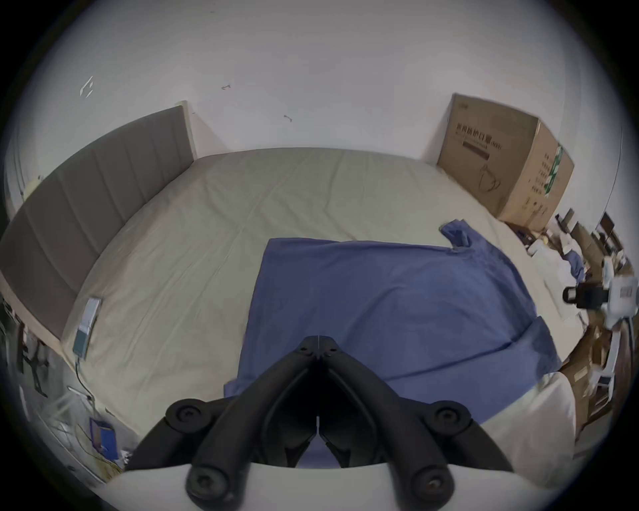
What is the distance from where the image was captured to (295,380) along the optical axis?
0.070m

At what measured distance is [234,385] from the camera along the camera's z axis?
0.647ft

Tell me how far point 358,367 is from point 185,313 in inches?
12.44

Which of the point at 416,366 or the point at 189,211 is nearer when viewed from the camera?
the point at 416,366

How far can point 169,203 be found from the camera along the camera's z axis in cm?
51.8

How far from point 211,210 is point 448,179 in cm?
106.0

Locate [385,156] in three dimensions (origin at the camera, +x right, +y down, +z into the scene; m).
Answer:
(0.354, -0.539, 0.892)

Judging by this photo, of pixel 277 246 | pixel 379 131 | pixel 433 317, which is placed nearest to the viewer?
pixel 433 317

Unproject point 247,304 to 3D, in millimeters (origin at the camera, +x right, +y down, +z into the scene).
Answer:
(-117, 78, 286)

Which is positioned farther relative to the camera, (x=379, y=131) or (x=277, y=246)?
(x=379, y=131)

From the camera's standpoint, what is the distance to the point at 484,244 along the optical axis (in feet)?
1.390

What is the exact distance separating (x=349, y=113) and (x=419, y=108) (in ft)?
1.351

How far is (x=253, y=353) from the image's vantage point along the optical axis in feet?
0.751

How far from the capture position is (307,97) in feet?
2.445

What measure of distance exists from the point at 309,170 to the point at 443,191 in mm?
557

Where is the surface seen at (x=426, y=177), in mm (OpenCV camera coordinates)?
(490, -360, 731)

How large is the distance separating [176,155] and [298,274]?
0.966m

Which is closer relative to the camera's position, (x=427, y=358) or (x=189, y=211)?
(x=427, y=358)

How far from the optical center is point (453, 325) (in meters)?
0.262

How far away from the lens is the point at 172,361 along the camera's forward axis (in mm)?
204

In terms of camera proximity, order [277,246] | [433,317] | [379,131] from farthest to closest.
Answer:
[379,131] > [277,246] > [433,317]

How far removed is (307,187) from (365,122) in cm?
64.5

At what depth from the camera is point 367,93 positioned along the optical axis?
0.722m
